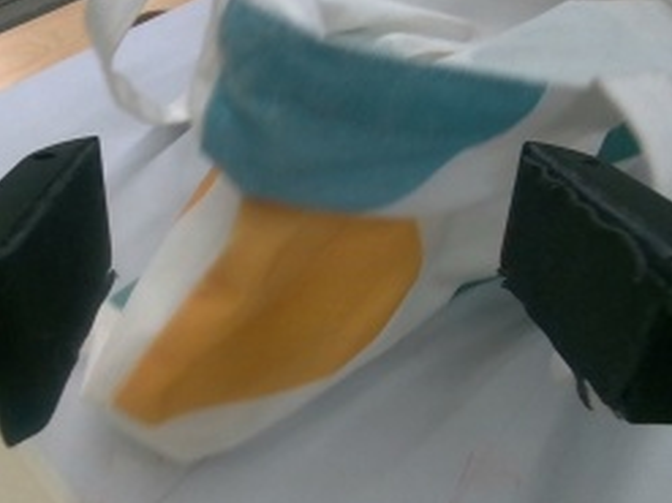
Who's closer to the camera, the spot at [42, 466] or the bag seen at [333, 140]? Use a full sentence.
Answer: Of the spot at [42, 466] and the bag seen at [333, 140], nearest the camera position is the bag seen at [333, 140].
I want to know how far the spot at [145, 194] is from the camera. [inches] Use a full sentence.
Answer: In camera coordinates, the spot at [145, 194] has a depth of 13.6 in.
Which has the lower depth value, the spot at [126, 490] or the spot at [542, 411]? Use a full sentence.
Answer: Between the spot at [126, 490] and the spot at [542, 411], the one that comes first in depth is the spot at [126, 490].
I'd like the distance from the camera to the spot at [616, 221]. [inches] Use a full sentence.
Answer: The distance between the lens and the spot at [616, 221] is 3.5 in.
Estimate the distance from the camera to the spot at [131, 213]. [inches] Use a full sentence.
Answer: The spot at [131, 213] appears at a camera distance of 13.1 in.
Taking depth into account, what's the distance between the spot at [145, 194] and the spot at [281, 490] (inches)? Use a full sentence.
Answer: Going straight from the spot at [145, 194] to the spot at [281, 490] covers 7.4 in.
